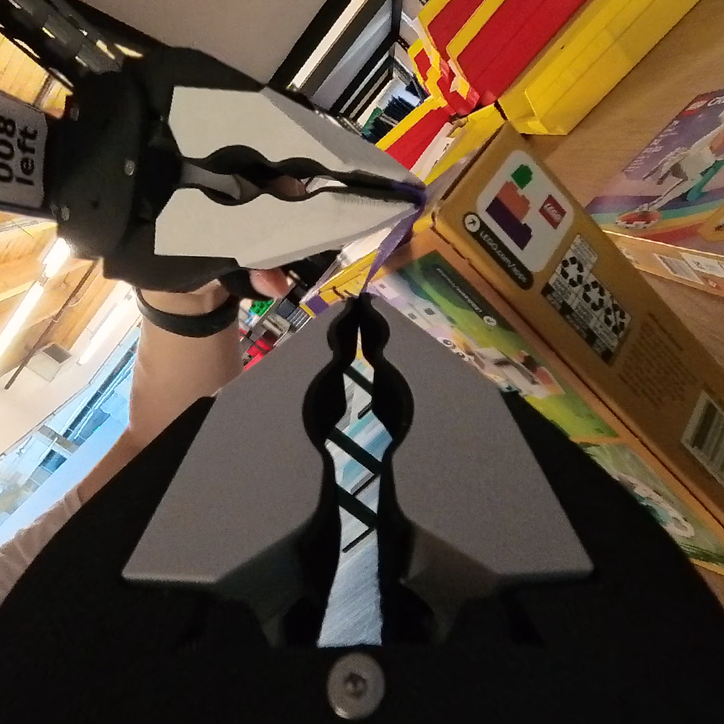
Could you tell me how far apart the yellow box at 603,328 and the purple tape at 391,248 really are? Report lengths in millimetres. The estimated distance from the purple tape at 391,248 to the yellow box at 603,328 is 71 millimetres.
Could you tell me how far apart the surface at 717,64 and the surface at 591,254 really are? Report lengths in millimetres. The estimated distance from the surface at 591,254 to the surface at 717,64 is 560 millimetres.
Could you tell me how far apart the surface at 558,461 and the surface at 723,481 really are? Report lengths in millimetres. The estimated distance from the surface at 723,481 to the surface at 558,461 is 130 millimetres.
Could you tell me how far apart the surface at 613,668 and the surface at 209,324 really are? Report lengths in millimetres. The estimated distance from the surface at 209,324 to the surface at 613,668 is 300 millimetres.
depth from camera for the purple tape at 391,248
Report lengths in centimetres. The purple tape at 391,248 has a depth from the camera of 15.8 centimetres.
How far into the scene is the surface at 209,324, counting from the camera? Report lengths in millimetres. The distance between the lens and the surface at 209,324 is 321 millimetres.
